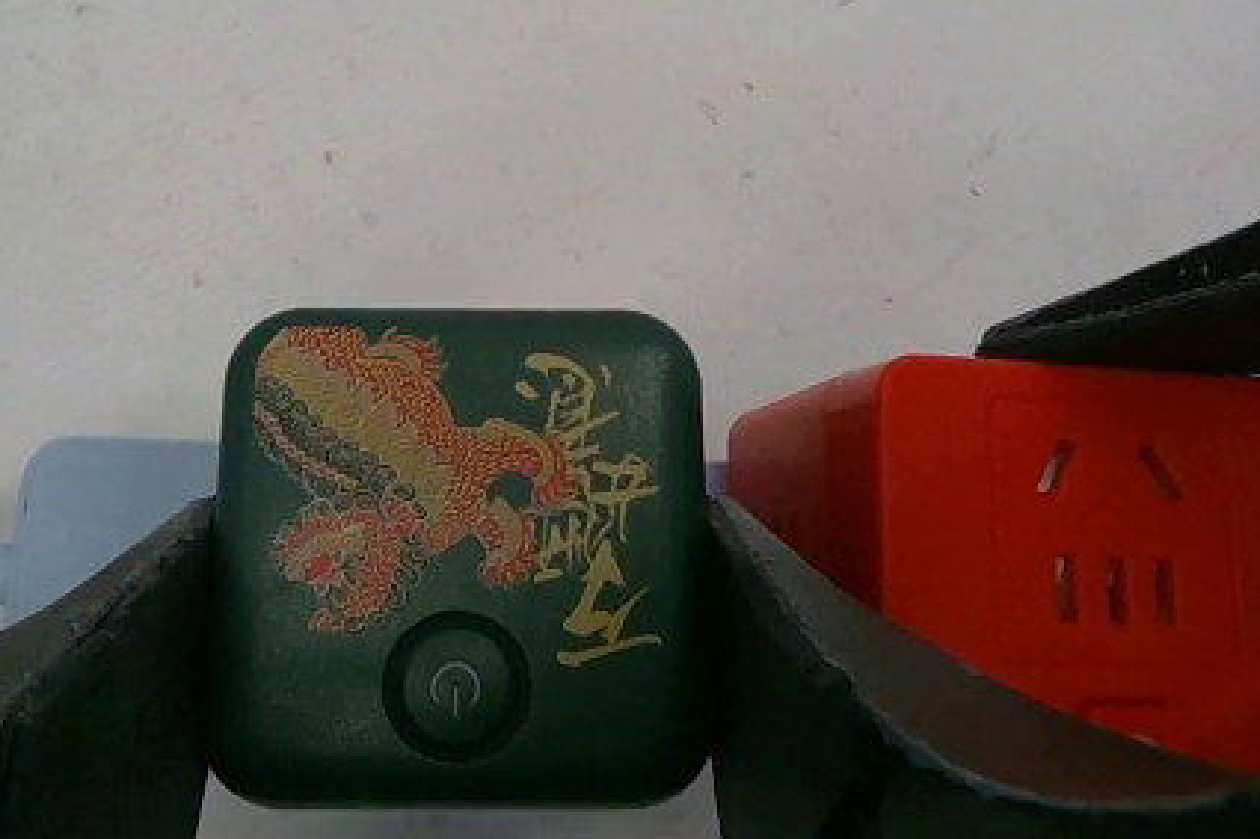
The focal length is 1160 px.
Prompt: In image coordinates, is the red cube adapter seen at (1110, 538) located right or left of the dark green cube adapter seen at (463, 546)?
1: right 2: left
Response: 1

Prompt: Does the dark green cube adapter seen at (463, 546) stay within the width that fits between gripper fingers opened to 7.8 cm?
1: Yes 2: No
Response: 1

